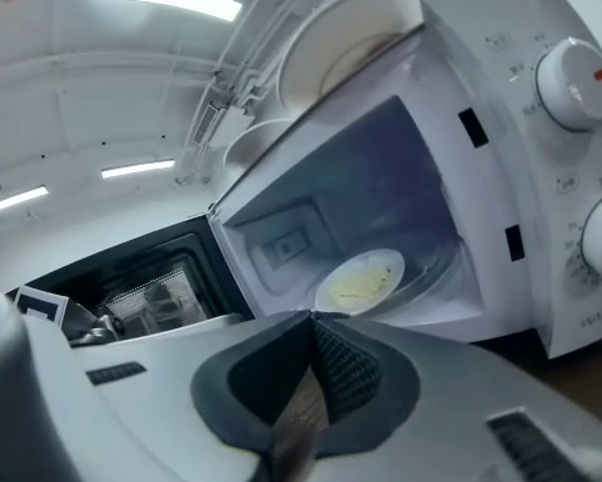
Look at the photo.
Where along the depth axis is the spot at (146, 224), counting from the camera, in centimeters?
I'd say 320.3 cm.
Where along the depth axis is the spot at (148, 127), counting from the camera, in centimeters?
Approximately 219.8 cm.
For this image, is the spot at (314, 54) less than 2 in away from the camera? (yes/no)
No.
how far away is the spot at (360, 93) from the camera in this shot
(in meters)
0.103 m, roughly.
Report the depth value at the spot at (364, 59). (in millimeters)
Looks like 89 mm.
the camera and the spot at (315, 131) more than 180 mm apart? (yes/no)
No.
